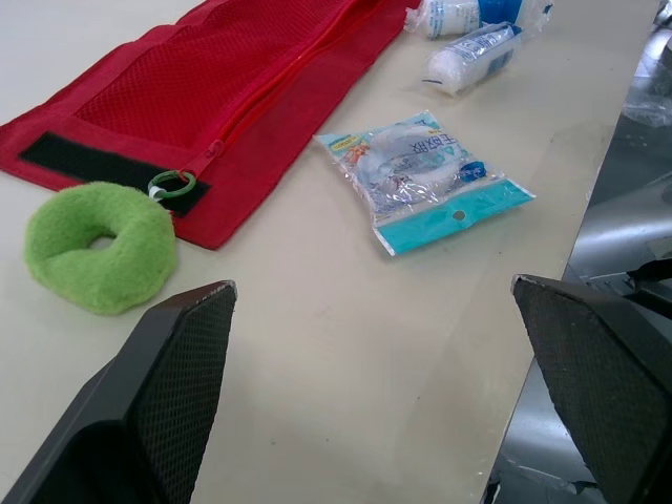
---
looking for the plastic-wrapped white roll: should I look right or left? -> right
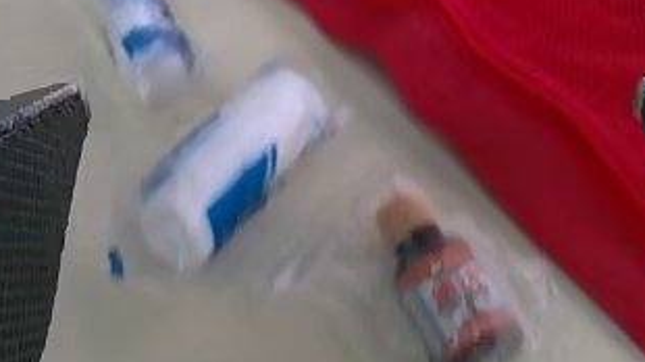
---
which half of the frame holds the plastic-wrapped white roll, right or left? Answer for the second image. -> left
